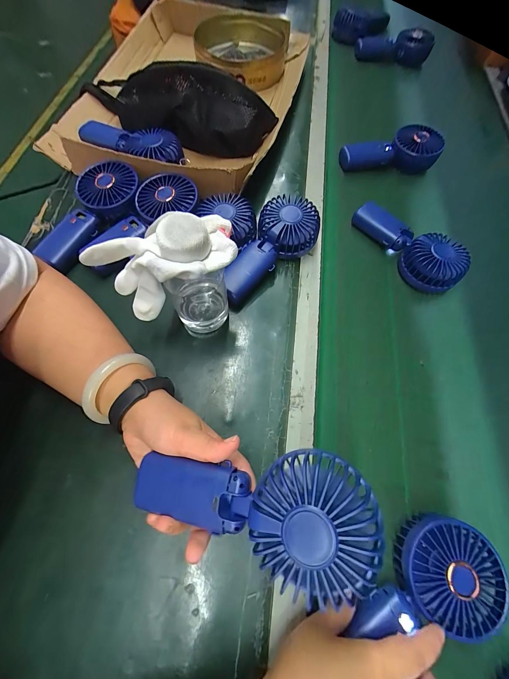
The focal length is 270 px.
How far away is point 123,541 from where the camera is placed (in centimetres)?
25.7

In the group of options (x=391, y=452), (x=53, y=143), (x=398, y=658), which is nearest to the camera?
(x=398, y=658)

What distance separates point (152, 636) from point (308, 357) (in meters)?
0.307

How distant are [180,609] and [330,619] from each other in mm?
132

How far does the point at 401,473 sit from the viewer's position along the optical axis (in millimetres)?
309

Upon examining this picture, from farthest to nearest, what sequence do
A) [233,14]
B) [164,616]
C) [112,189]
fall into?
1. [233,14]
2. [112,189]
3. [164,616]

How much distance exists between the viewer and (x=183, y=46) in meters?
0.560

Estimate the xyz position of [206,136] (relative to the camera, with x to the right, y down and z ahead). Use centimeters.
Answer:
(-7.9, -33.6, 43.8)

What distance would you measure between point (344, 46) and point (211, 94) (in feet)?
1.760

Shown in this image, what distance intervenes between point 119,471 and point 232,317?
21.7 cm

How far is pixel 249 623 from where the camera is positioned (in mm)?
236

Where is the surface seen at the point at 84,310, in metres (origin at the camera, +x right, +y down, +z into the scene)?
(-0.188, -0.032, 0.293)

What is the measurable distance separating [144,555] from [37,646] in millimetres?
102

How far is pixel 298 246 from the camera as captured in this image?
0.371m

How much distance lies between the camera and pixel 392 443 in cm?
32.2

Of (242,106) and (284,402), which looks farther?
(242,106)

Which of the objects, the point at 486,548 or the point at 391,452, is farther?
the point at 391,452

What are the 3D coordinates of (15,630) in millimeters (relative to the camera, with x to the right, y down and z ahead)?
(-207, 252, 230)

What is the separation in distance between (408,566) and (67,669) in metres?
0.305

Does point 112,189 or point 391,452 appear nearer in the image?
point 391,452

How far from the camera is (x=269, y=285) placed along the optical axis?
38.1 centimetres

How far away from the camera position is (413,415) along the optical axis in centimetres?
33.3

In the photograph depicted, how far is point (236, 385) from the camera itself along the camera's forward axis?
0.323 m
